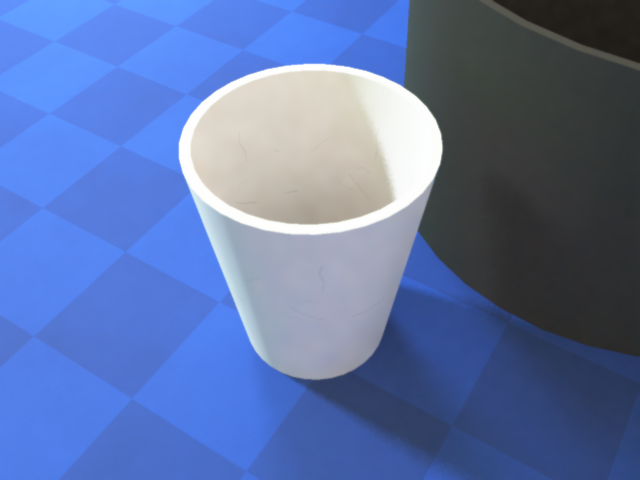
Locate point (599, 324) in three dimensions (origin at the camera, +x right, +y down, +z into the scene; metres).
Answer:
(0.099, 0.030, 0.240)

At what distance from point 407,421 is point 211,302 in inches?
3.48

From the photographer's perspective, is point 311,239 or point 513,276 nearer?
point 311,239

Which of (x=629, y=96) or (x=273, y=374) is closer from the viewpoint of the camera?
(x=629, y=96)

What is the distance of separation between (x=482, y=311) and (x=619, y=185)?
3.25 inches

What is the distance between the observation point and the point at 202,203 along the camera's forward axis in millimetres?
182

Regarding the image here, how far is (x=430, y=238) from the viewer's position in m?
0.281

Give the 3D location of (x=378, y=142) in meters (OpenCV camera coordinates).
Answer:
(0.019, -0.032, 0.225)

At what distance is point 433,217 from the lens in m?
0.271

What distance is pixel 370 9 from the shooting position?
41.6cm

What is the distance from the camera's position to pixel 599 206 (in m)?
0.204

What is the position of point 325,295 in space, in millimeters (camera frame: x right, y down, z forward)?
(2, 16, 195)

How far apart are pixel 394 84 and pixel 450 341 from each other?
0.324 ft

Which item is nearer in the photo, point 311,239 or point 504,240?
point 311,239

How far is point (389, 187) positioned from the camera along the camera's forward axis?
230 mm

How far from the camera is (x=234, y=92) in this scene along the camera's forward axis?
0.212 meters

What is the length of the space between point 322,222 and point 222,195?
0.162 feet

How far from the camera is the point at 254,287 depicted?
200mm

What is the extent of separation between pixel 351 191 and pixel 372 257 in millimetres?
63

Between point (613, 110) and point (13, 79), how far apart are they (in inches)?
12.36

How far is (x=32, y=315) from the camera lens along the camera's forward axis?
0.863 ft
